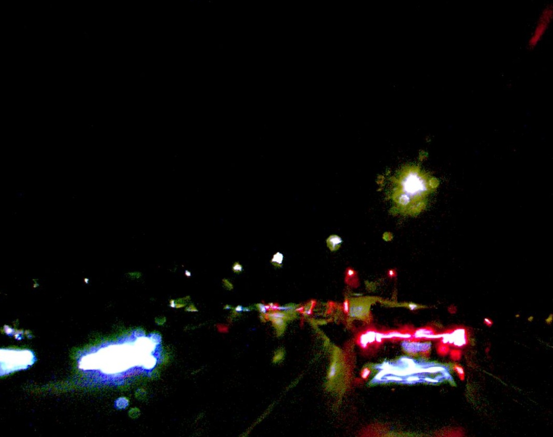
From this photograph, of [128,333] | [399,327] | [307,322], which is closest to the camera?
[399,327]

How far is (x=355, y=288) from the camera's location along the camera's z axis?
22.7 metres

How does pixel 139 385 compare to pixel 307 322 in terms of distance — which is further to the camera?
pixel 307 322

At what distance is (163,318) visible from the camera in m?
9.45

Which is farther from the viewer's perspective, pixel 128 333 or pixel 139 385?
pixel 128 333

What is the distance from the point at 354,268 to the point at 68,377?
16.9 meters

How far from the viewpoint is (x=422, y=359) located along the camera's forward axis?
6.65 m

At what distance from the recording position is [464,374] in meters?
6.55

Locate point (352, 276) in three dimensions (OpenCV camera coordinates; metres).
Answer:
(3.37, 2.47, 22.82)

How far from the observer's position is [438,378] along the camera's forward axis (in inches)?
257

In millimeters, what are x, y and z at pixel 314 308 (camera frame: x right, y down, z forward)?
(4126, 9760, 57006)

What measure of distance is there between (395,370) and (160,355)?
128 inches

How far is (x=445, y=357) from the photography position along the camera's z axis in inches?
262

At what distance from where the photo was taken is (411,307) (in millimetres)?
7034

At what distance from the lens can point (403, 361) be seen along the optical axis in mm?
6714

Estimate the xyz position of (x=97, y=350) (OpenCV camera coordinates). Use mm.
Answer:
(-2262, 1704, 7201)

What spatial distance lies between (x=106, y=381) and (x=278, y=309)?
6933cm

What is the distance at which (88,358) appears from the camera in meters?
7.19

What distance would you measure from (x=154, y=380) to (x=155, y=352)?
0.39m

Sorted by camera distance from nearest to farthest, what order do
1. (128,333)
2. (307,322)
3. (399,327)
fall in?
(399,327) → (128,333) → (307,322)

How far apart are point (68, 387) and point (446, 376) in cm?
494

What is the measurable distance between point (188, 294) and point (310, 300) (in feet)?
158
